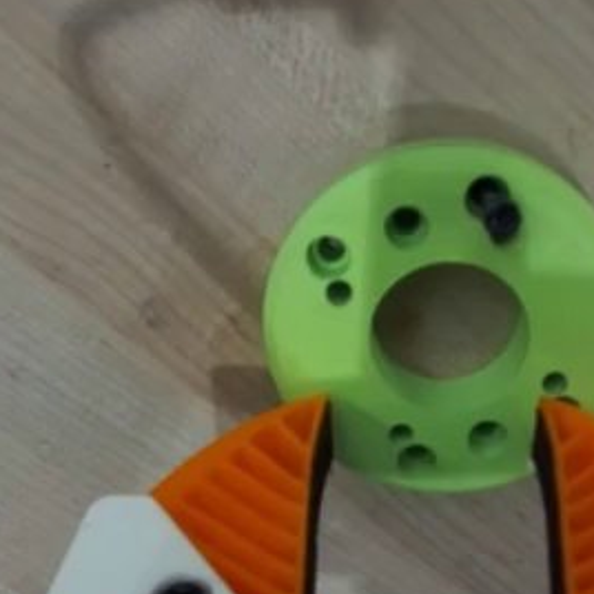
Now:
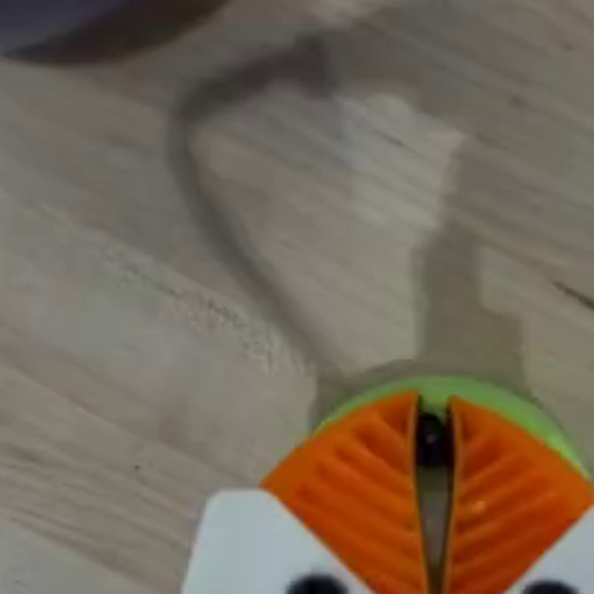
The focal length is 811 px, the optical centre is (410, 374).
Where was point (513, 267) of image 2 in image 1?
out of view
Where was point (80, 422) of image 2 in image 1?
[48, 92]
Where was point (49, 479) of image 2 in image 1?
out of view
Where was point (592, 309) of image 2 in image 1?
out of view
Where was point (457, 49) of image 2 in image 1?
out of view
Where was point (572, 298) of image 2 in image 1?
out of view
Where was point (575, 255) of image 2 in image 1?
out of view
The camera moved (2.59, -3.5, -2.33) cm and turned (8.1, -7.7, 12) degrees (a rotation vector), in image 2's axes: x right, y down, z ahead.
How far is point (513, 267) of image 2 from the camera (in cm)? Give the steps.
Same point in image 1: out of view, so can't triangulate
Estimated depth ≈ 21.1 cm
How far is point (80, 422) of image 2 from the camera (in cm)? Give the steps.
Same point in image 1: (48, 92)
Lens distortion: small
With the camera's turn undone = (48, 92) rotated by (-8.1, 7.7, -12) degrees = (146, 288)
Disparity in y = 288 - 422 = -134 px
Pixels from centre = 288 - 374 = -86 px
Depth = (focal length × move down - pixels from centre × move ahead) / disparity = (811 × (-3.5) - (-86) × (-2.33)) / (-134) = (-2838.5 - 200.38) / (-134) = -3038.88 / (-134) = 22.7 cm
